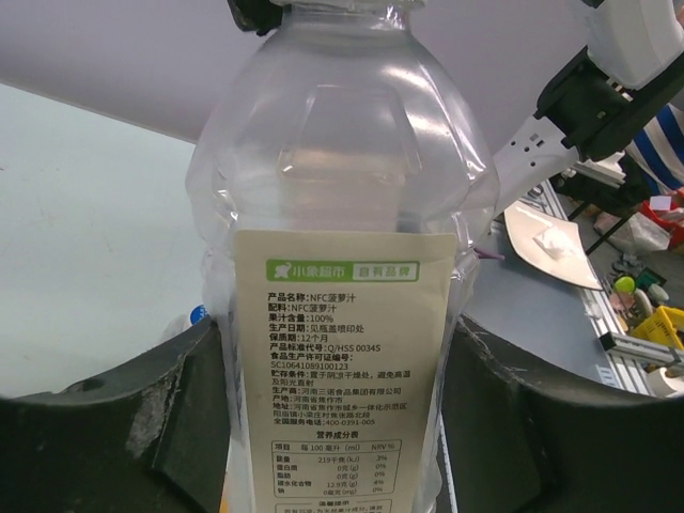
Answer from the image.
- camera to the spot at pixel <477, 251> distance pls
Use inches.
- 31.7 in
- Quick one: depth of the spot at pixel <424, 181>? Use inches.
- 4.5 in
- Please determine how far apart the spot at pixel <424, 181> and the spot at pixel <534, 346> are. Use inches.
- 26.9 in
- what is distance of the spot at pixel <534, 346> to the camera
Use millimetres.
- 704 mm
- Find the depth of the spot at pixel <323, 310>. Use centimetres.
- 11.5 cm
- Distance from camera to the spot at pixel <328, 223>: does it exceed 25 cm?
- nope
